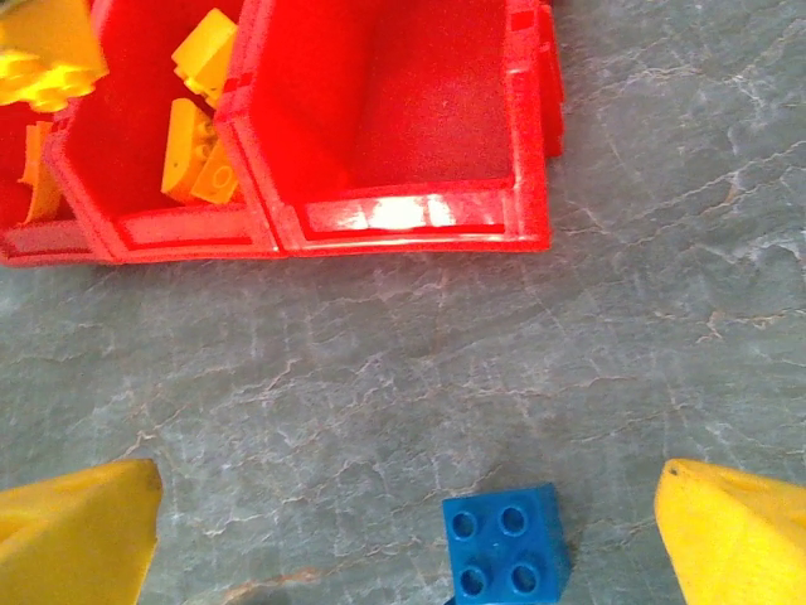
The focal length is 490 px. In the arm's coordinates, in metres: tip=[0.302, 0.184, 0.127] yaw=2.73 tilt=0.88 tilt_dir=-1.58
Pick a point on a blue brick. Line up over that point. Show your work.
Blue brick: pixel (506, 557)
Going straight down, the gripper lands at: (533, 475)
Error right in the picture ≈ -0.002 m
Error up in the picture ≈ -0.024 m
Picture right, in the arm's axes = (cos(yaw), sin(yaw)) = (cos(2.73), sin(2.73)) = (-0.916, 0.400)
Picture up, in the arm's axes = (-sin(yaw), cos(yaw)) = (-0.400, -0.916)
Move = error right · picture right + error up · picture up = -0.002 · (-0.916, 0.400) + (-0.024) · (-0.400, -0.916) = (0.011, 0.021) m
New position = tip + move = (0.302, 0.184) + (0.011, 0.021) = (0.313, 0.205) m
Length of the move = √(0.011² + 0.021²) = 0.024 m
Lined up before moving (within 0.02 m)? 0.024 ≥ 0.02, so no
